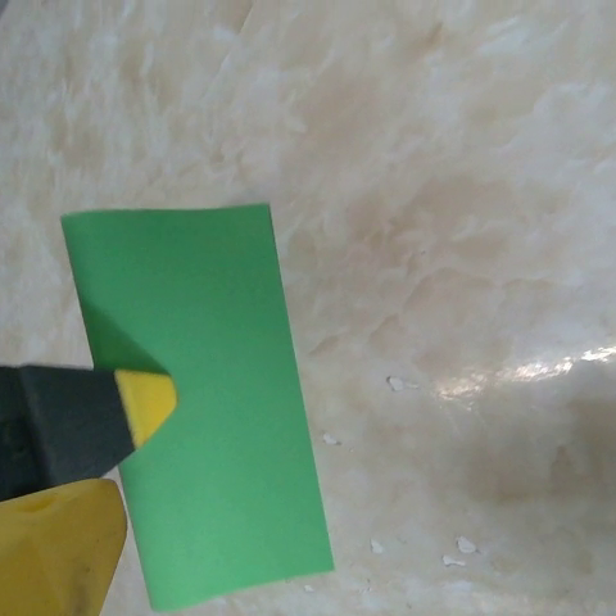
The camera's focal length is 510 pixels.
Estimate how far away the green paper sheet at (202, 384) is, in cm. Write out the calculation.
Real size: about 19.5 cm
Endpoints: (164, 211), (247, 585)
Size in pixels = sqrt((247 - 164)^2 + (585 - 211)^2) = 383 px
Distance = focal length * real size / size in pixels = 510 * 19.5 / 383 = 26.0 cm
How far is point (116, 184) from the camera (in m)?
0.39
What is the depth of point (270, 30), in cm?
28.3
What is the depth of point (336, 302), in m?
0.25
